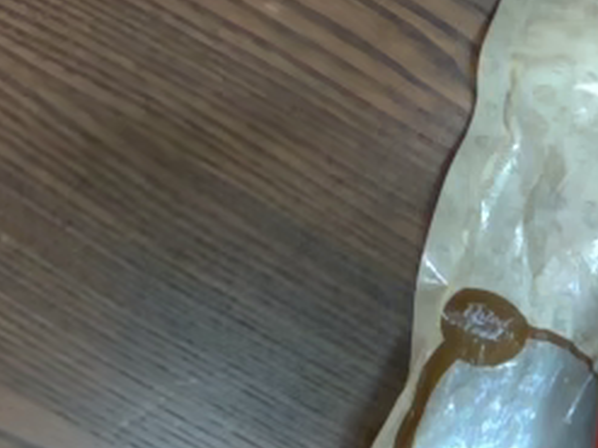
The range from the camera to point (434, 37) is 20.7 cm.
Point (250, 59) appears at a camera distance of 21.6 cm.
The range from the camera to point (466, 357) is 20.9 cm.
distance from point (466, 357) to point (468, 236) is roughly 3.3 cm
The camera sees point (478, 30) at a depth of 20.4 cm.
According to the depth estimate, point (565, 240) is 19.0 cm from the camera.
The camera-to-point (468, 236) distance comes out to 20.5 cm.
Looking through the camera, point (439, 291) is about 21.1 cm away.
